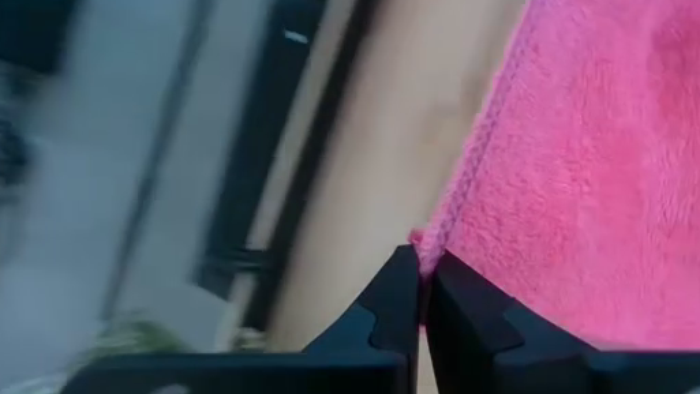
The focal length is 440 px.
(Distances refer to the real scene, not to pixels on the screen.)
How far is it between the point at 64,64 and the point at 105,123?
0.510 metres

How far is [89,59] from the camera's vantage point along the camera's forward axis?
2133 mm

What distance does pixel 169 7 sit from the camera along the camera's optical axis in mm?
1849

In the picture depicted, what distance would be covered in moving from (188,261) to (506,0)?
61.93 inches

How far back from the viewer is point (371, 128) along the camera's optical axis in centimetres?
34.9

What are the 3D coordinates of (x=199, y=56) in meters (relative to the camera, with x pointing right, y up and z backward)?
(-0.574, 0.542, -1.721)

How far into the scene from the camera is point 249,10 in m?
1.601

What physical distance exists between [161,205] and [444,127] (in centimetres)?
166.3

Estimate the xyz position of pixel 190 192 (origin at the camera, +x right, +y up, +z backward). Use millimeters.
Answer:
(-593, 16, -1686)

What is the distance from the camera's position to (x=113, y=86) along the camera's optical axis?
2.009m

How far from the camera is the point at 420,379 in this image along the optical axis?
1.025 ft

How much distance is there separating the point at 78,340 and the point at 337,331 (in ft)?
7.660

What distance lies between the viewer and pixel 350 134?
1.175 feet

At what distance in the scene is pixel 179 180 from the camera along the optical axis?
172.5 cm

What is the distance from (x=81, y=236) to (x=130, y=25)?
3.170ft

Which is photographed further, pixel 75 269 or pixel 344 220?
pixel 75 269

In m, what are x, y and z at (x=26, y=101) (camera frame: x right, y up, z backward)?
(-1.704, 0.507, -2.411)

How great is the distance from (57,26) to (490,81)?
2632 mm

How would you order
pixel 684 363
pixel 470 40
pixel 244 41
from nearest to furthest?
1. pixel 684 363
2. pixel 470 40
3. pixel 244 41

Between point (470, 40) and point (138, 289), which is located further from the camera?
point (138, 289)

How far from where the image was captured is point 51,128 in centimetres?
226.3

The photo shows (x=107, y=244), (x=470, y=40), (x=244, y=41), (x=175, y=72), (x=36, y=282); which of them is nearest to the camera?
(x=470, y=40)
